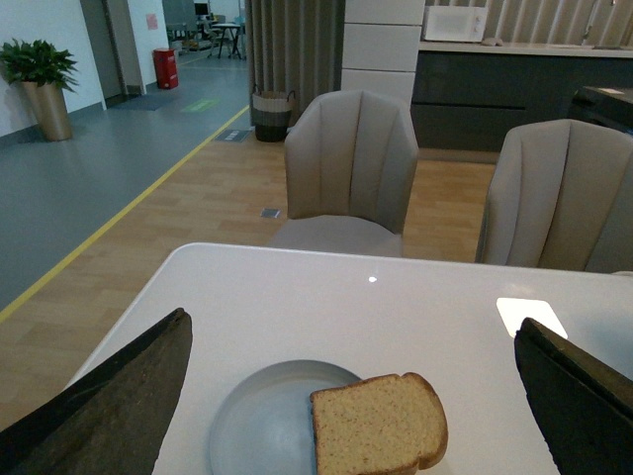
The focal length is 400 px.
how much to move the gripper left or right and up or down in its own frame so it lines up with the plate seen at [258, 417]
7.7 cm left; 34.6 cm down
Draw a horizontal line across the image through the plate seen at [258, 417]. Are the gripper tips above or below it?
above
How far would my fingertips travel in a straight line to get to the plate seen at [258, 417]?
approximately 42.0 cm
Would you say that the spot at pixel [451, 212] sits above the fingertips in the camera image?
yes
